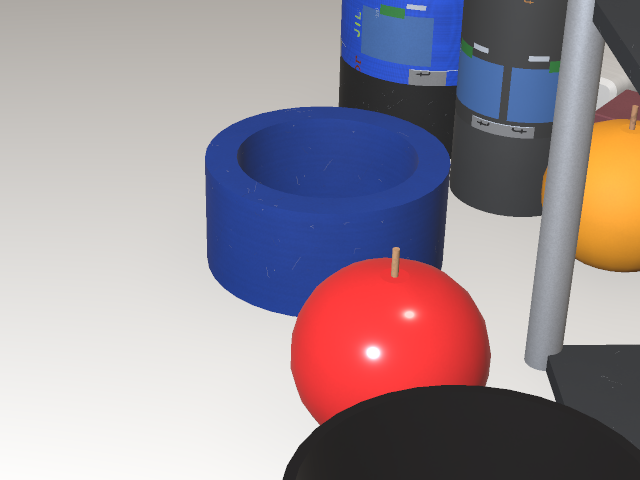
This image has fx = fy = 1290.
Please compute the straight-line distance between the spot at pixel (630, 479) and the spot at pixel (336, 71). [centimeters] Round it.
=> roughly 47 centimeters
What distance is the spot at pixel (369, 66) from the camera at (centimeters)? Round it.
=> 64 centimeters from the camera.
From this vantage point, how far off is the spot at pixel (630, 479) (centimeters)? Round it.
=> The depth is 31 centimeters.
Who's closer to the camera, the spot at pixel (321, 456) or the spot at pixel (445, 292)?
=> The spot at pixel (321, 456) is in front.
Give the 3D distance separating the spot at pixel (182, 170) and the spot at pixel (445, 292). [centimeters] Round it.
=> I'd say 24 centimeters.
I'd like the distance from the camera to the spot at pixel (336, 71). [centimeters] Round it.
=> The depth is 75 centimeters.
From the camera's point of view, is the spot at pixel (565, 77) more than 60 centimeters away?
=> no
Report the depth value at the spot at pixel (182, 170). [centimeters] Round it.
=> Around 63 centimeters.
